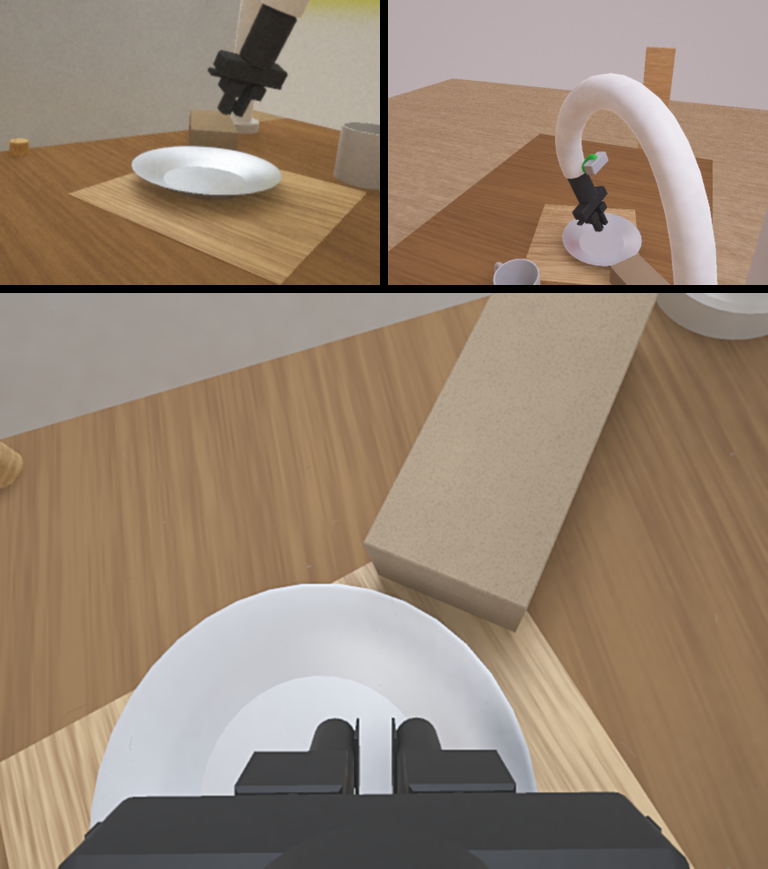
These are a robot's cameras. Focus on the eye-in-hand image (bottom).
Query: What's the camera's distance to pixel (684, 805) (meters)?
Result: Depth: 0.229 m.
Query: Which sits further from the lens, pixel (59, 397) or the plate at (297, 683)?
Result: It's pixel (59, 397).
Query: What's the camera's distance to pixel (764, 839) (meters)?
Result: That's 0.221 m.
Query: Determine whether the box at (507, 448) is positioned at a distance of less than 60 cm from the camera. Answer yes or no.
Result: yes
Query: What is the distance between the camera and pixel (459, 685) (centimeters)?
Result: The camera is 24.0 cm from pixel (459, 685).
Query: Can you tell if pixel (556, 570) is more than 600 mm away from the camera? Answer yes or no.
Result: no
